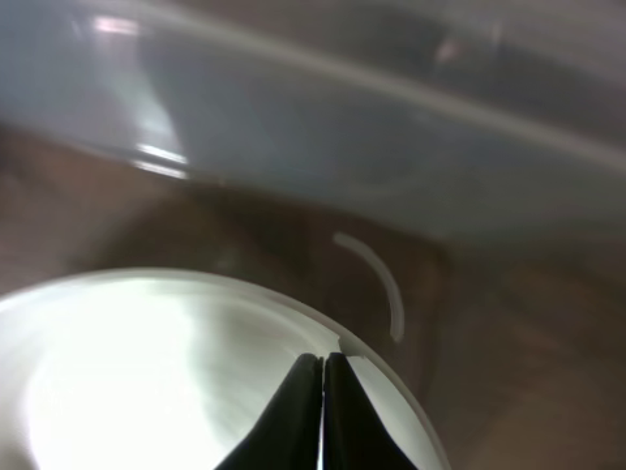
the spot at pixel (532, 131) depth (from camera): 14.2 cm
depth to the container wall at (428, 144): 13.7 cm
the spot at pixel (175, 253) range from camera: 12.7 cm
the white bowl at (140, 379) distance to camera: 13.0 cm
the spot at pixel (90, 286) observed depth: 12.5 cm
